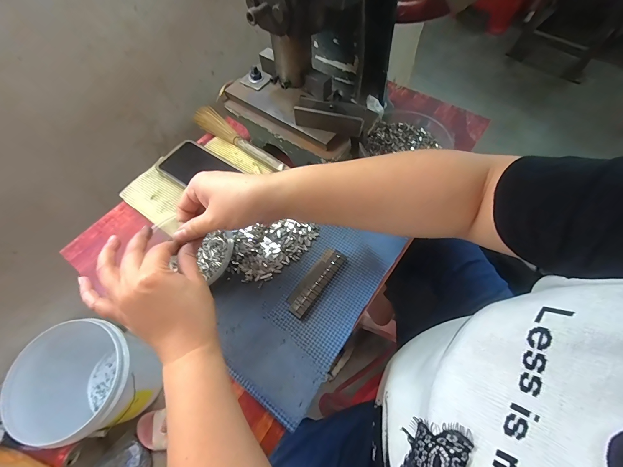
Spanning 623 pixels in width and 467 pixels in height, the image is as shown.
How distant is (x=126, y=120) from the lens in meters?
0.574

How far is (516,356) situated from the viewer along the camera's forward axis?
0.212 metres

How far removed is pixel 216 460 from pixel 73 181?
59.0 cm

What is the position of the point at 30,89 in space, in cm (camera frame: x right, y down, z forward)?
(-42.4, -21.8, 44.7)

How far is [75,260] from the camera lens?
42.9cm

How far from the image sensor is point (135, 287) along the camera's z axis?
24.9 cm

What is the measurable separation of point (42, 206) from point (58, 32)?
0.311 metres

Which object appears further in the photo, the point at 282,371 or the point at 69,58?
the point at 69,58

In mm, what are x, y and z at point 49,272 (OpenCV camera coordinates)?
(-570, 85, 644)

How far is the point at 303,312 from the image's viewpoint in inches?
13.90

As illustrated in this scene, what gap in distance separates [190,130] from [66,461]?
2.724 ft

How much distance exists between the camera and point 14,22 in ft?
1.289

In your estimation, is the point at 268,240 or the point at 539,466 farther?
the point at 268,240

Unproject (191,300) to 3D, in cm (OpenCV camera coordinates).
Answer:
(-10.7, 6.0, 26.5)

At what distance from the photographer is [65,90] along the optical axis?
47.7 centimetres

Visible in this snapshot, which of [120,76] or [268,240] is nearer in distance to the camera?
[268,240]

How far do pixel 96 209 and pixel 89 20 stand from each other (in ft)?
1.169

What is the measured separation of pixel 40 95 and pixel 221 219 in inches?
16.79

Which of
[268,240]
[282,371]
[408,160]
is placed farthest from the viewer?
[268,240]

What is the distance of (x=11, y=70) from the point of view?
0.420 m

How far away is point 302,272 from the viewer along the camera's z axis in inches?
15.32

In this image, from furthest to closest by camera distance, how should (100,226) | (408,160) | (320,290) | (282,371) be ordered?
1. (100,226)
2. (320,290)
3. (282,371)
4. (408,160)

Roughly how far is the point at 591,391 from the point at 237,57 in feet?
2.412
